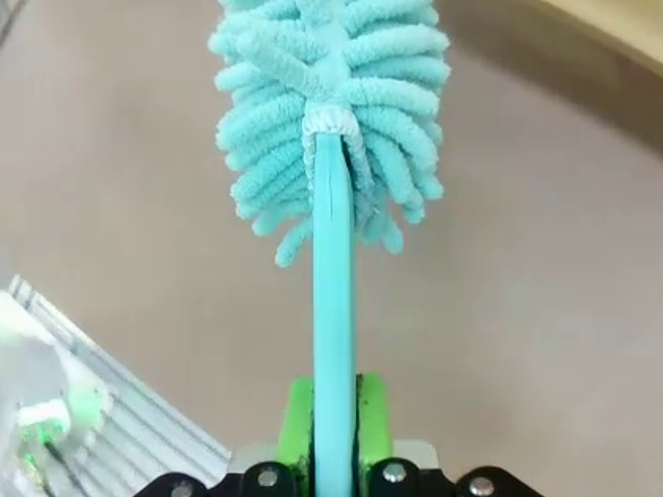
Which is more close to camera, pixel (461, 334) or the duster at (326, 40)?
the duster at (326, 40)
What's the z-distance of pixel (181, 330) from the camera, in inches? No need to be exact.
20 in
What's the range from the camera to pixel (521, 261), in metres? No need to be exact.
0.45 m
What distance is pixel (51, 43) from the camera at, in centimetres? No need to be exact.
60 cm
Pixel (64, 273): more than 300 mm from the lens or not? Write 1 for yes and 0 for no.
1
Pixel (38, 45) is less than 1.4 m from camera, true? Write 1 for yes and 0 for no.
1
